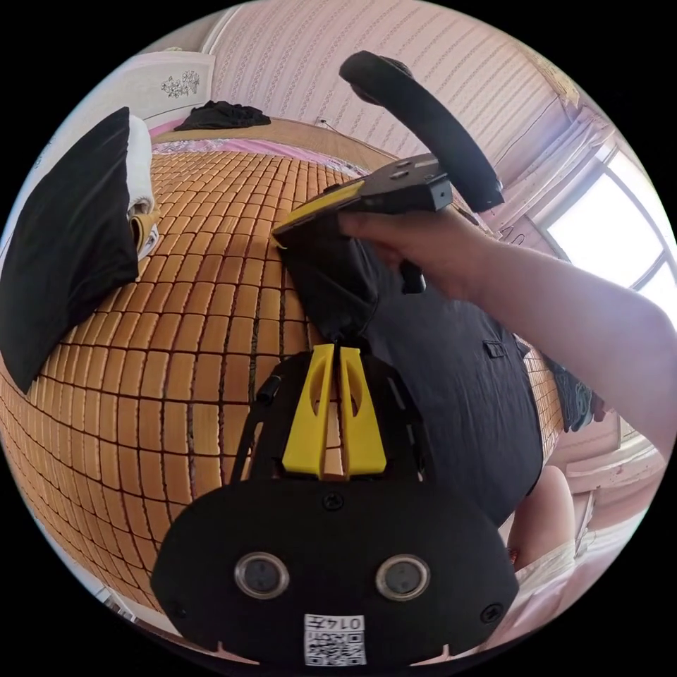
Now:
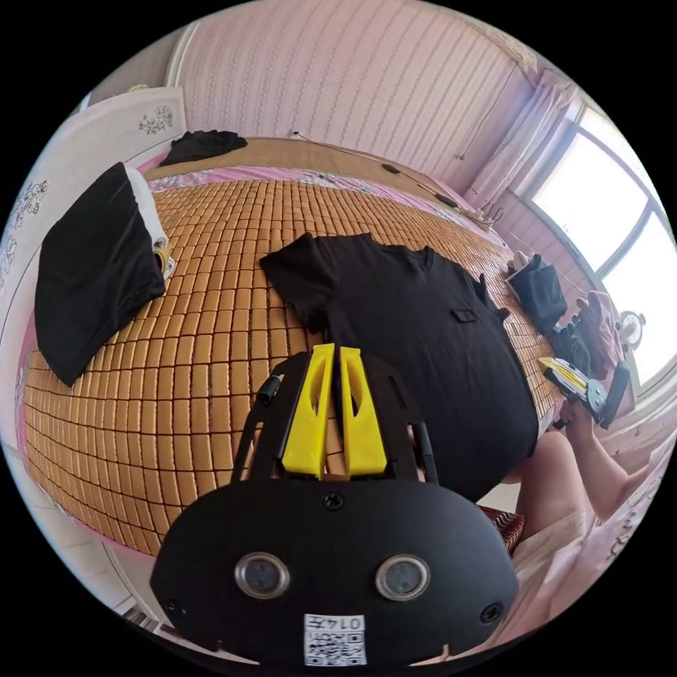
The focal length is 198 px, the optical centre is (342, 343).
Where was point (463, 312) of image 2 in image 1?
[493, 346]
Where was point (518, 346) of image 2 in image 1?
[534, 383]
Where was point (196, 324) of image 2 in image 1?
[174, 331]
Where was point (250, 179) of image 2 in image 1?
[271, 154]
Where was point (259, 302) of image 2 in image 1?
[269, 308]
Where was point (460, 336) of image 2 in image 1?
[491, 374]
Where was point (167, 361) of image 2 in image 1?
[130, 385]
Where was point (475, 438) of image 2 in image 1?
[495, 487]
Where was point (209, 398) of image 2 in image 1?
[189, 453]
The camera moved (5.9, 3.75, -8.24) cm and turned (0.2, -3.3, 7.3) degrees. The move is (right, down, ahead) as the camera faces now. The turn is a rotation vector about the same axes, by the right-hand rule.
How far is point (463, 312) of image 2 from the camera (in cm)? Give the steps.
In image 1: (493, 346)
Lens distortion: too large to triangulate
Estimated depth ≈ 42.9 cm
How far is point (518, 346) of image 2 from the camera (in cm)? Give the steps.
In image 1: (534, 383)
Lens distortion: too large to triangulate
Estimated depth ≈ 46.8 cm
